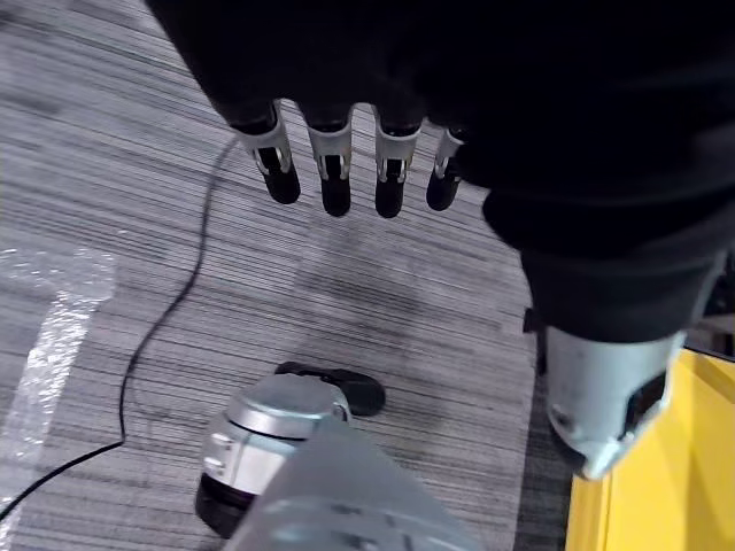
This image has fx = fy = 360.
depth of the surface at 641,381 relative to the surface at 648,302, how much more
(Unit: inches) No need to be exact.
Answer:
1
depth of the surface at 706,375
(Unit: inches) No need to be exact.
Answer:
17
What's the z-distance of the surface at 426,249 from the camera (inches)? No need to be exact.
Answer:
25
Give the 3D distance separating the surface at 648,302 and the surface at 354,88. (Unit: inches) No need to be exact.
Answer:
4
